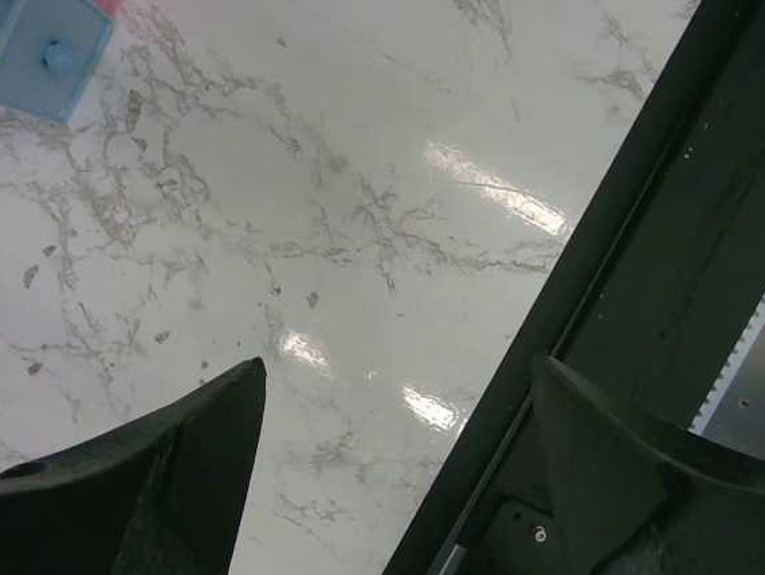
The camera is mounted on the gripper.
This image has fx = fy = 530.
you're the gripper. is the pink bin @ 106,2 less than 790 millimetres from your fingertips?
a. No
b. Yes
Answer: b. Yes
